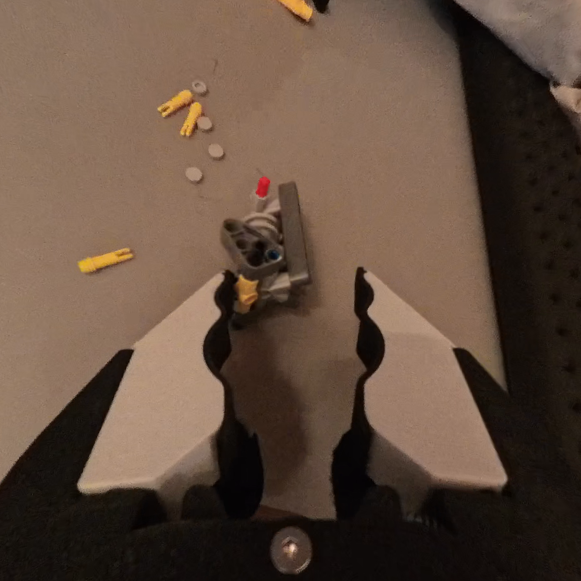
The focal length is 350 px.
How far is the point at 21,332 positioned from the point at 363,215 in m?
0.18

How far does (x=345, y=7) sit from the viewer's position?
27.5 cm

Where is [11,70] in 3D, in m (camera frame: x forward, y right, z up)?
(0.171, -0.128, 0.101)

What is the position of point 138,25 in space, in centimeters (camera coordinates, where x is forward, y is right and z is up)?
(20.4, -8.3, 14.6)

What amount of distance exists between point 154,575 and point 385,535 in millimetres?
32

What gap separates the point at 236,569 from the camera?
0.151 ft

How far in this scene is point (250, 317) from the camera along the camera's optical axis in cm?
16.6

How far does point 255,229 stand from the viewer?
136 mm

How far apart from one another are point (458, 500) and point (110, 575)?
5.4cm

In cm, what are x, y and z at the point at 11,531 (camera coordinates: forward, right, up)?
(5.5, -4.4, -3.8)

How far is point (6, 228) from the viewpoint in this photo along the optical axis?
147 millimetres

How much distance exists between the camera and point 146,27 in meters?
0.20

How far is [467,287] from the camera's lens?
0.723 feet

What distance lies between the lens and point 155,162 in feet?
0.59

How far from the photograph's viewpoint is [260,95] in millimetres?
217
